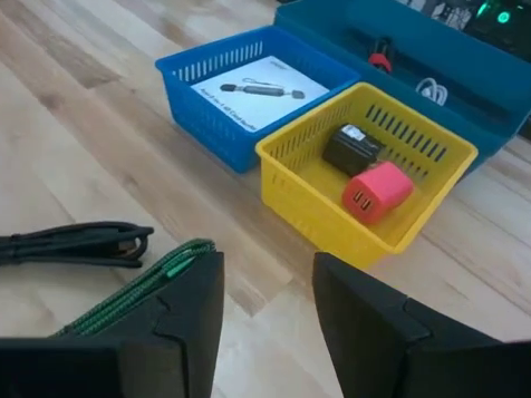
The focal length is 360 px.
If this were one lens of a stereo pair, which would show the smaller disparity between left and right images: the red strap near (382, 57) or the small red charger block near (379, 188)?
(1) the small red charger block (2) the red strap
2
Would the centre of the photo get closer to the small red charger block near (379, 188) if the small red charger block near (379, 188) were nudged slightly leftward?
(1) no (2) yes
2
